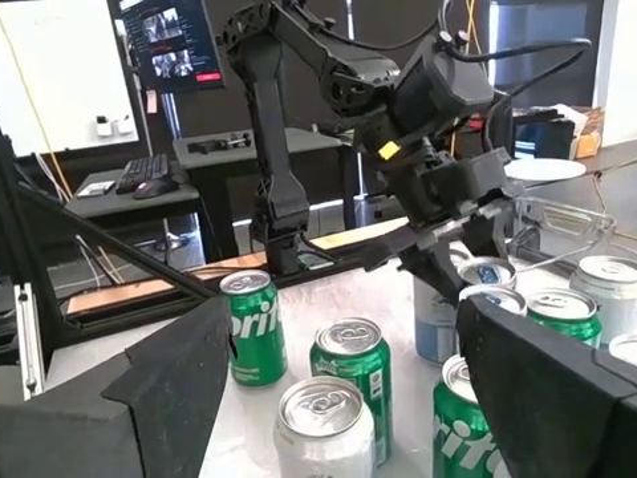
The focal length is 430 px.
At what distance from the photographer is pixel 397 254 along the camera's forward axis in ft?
1.240

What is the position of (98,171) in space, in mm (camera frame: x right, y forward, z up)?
(-1400, 2688, 427)

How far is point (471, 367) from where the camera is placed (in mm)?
98

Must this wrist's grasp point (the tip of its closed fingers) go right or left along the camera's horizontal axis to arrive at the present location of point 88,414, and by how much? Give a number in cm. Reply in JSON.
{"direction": "left", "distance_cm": 3.5}

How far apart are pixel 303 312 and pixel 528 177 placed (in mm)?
2151

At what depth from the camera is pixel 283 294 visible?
0.694m

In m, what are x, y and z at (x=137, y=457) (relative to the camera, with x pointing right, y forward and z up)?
(-0.026, 0.060, -0.031)

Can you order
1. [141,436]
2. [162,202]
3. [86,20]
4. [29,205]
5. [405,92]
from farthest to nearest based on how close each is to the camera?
[86,20], [162,202], [29,205], [405,92], [141,436]

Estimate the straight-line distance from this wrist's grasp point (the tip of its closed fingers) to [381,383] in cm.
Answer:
24.8

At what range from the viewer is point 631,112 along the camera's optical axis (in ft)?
13.454

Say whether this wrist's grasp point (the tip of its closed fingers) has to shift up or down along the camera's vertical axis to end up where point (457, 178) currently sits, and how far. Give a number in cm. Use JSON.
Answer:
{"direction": "up", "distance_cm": 7.0}

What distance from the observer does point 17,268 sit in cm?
54.6

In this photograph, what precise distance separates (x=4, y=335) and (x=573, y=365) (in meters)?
0.727

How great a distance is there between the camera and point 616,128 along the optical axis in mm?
4127

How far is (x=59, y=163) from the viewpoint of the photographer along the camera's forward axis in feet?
8.540

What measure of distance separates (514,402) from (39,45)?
3.066 metres

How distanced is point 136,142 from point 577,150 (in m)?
3.737

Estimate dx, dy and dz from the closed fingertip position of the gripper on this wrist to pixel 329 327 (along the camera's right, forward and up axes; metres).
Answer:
(0.002, 0.249, -0.055)

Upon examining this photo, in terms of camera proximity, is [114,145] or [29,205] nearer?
[29,205]

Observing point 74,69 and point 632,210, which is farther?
point 632,210

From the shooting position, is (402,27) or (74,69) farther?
(402,27)

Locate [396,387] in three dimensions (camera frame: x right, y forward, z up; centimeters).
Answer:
(8.3, 46.5, -15.9)

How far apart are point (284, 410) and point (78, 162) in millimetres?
2852

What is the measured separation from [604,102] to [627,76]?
281 millimetres

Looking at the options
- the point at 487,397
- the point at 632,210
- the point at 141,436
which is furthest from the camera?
the point at 632,210

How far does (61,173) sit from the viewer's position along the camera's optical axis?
261.9 centimetres

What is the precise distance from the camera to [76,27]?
2431mm
